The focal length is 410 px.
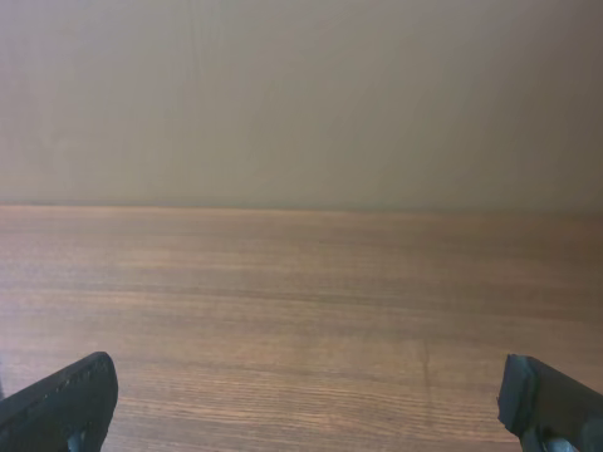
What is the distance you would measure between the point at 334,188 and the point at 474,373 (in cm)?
36.2

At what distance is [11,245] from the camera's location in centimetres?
56.1

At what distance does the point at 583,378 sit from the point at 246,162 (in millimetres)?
490

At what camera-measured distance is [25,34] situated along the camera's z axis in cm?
57.6

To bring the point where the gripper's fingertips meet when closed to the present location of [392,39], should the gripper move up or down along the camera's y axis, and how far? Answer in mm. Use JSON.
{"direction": "up", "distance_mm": 278}

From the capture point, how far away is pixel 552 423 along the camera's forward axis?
0.252 ft

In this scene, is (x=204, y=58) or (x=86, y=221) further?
(x=86, y=221)

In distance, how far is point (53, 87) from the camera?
60.7 centimetres

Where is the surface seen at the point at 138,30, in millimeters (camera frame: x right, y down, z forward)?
(-220, -265, 555)

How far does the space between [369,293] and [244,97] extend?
332 mm

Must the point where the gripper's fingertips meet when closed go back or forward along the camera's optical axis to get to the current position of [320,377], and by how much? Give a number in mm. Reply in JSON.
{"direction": "forward", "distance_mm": 237}

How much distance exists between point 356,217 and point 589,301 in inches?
12.04

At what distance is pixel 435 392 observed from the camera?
1.025 ft

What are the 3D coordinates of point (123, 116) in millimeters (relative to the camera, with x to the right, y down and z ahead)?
(-264, -164, 614)

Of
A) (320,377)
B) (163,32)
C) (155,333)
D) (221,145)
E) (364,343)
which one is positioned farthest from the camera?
(221,145)

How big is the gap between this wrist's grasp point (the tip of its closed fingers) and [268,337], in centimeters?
29.2

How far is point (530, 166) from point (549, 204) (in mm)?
72

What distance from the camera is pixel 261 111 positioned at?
58.7 centimetres

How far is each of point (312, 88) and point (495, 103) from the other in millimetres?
252

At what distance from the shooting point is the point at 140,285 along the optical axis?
46.3cm

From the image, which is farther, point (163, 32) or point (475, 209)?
point (475, 209)

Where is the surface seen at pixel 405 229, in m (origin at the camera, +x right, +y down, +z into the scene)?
(0.146, 0.004, 0.568)

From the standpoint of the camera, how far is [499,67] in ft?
1.717

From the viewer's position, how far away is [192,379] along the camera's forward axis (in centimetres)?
33.5

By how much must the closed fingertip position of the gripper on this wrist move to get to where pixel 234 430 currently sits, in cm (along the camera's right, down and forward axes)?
(-5.0, 11.1, 19.6)

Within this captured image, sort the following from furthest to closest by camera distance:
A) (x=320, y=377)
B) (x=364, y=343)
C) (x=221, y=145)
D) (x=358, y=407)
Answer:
1. (x=221, y=145)
2. (x=364, y=343)
3. (x=320, y=377)
4. (x=358, y=407)

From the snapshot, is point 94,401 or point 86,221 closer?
point 94,401
